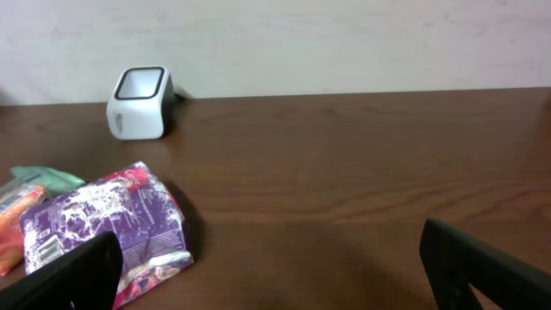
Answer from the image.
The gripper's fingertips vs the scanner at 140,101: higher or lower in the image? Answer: The gripper's fingertips are lower in the image.
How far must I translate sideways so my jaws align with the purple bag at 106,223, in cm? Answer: I'd say 12.8 cm left.
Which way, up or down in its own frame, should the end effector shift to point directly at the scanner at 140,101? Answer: Go down.
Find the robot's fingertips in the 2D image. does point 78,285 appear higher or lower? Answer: Point 78,285 is lower in the 2D image.
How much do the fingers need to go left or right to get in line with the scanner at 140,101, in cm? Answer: That's 18.8 cm left.
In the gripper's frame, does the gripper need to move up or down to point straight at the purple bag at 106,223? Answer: Shift down.
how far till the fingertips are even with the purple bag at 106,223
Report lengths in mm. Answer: 118 mm forward.
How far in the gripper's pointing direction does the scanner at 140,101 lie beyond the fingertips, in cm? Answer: Roughly 35.9 cm ahead of the tips.
